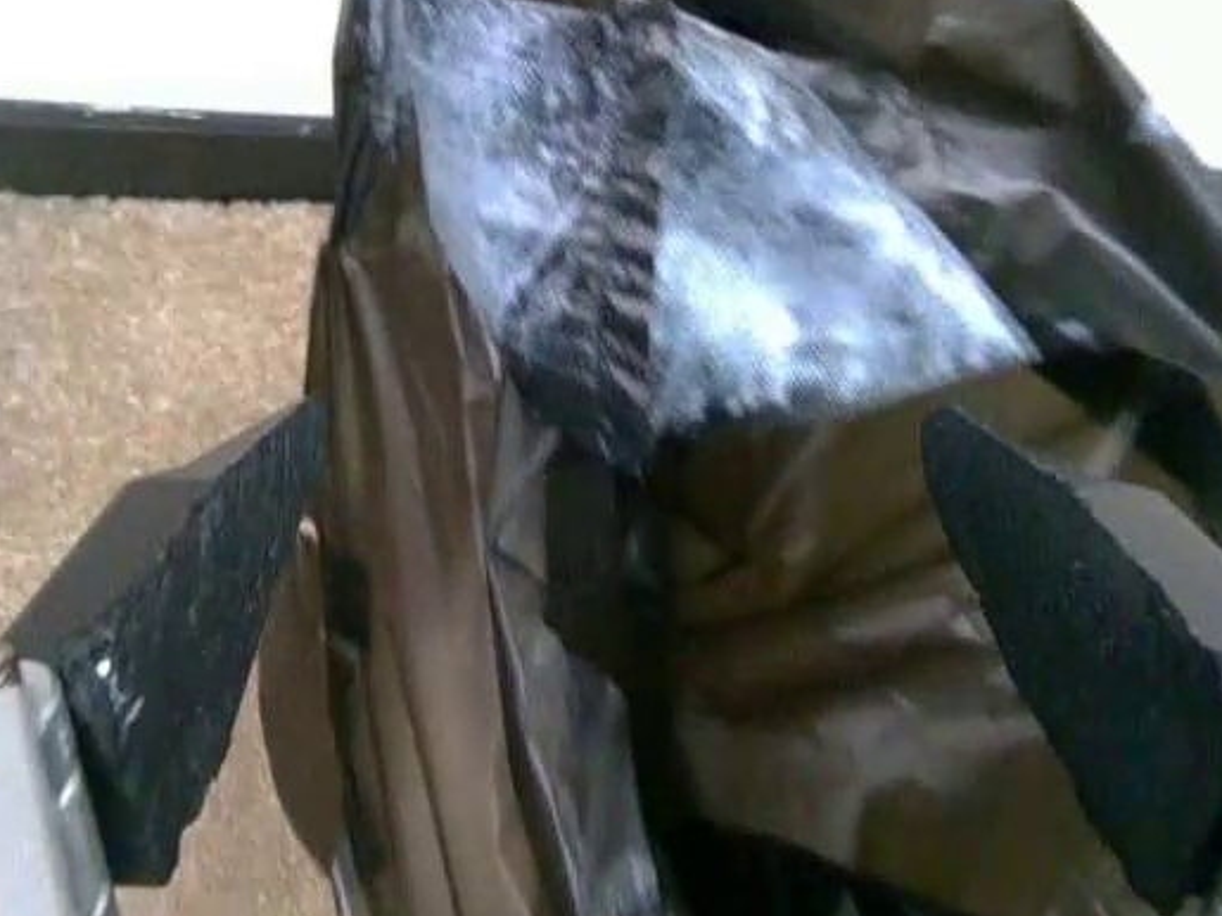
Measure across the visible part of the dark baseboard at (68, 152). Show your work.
Physical size ≈ 4.2 cm
Opposite edges: (66, 193), (71, 108)
Size in the image = √((71 − 66)² + (193 − 108)²) = 85 px
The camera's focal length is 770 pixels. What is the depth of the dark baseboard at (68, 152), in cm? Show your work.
Distance from the camera = focal length × physical size ÷ size in the image = 770 × 4.2 ÷ 85 = 38.0 cm
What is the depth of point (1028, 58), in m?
0.164
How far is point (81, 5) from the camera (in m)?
0.342
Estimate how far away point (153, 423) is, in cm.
39.8
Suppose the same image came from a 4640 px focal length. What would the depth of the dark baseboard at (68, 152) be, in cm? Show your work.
Distance from the camera = focal length × physical size ÷ size in the image = 4640 × 4.2 ÷ 85 = 229.3 cm
